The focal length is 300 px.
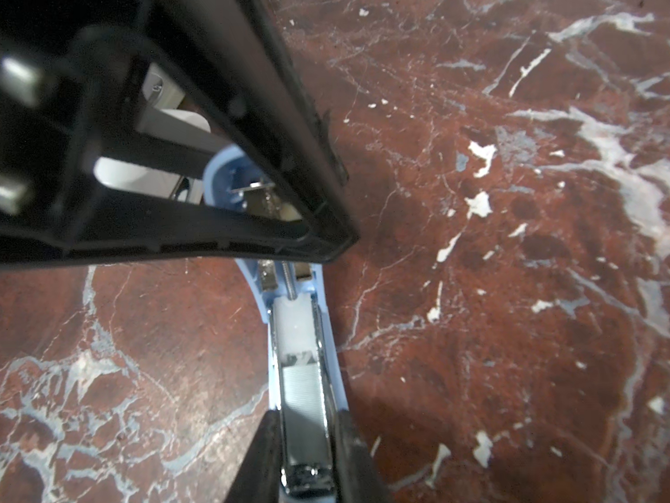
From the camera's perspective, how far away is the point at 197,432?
0.348 feet

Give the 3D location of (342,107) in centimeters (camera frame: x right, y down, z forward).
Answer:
(0.3, -6.8, 15.3)

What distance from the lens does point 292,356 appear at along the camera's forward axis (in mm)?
99

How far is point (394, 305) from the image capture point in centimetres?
11.6

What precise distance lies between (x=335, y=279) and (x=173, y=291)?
0.07 metres

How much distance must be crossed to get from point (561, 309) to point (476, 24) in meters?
0.14

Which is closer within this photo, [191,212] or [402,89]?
[191,212]

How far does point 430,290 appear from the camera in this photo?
11.7 centimetres

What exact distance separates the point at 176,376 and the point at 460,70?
183 millimetres

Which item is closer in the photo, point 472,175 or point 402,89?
point 472,175

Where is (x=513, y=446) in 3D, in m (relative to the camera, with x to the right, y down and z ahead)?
(0.054, 0.056, 0.099)

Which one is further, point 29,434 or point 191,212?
point 29,434

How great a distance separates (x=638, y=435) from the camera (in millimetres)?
98

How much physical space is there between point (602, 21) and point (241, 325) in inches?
8.23

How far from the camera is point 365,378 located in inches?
4.25

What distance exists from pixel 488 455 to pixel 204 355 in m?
0.10

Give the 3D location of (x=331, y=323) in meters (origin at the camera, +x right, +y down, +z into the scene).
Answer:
(-0.002, 0.026, 0.116)

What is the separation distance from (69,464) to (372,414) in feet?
0.39

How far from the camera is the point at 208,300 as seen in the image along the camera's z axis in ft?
0.40

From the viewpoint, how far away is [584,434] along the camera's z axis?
0.325 feet

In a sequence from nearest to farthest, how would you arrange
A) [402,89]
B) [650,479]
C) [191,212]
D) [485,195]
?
1. [191,212]
2. [650,479]
3. [485,195]
4. [402,89]

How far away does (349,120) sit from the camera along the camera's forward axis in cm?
14.9

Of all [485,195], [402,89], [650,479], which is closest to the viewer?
[650,479]
